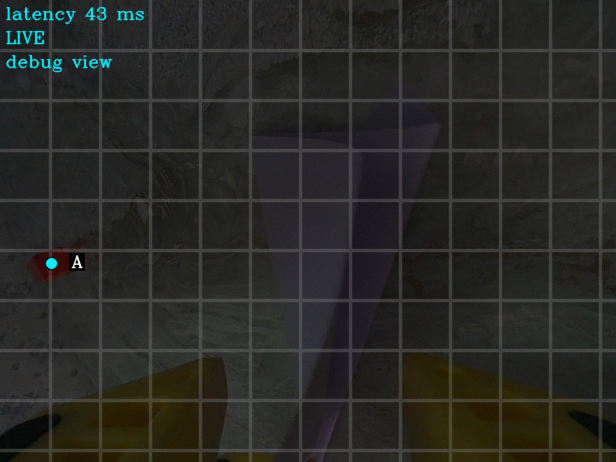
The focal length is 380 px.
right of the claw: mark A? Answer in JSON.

{"answer": false}

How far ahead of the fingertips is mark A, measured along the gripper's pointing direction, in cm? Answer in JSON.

{"answer_cm": 29.8}

